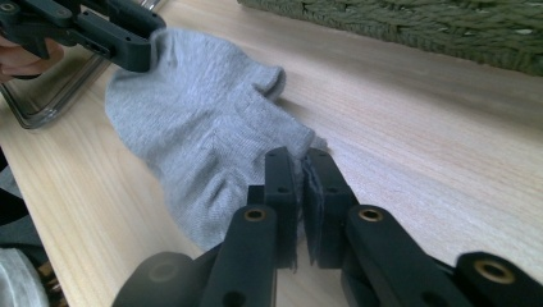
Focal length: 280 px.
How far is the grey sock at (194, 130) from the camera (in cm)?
14.0
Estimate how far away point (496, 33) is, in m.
0.102
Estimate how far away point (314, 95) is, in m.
0.140
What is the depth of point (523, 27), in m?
0.096
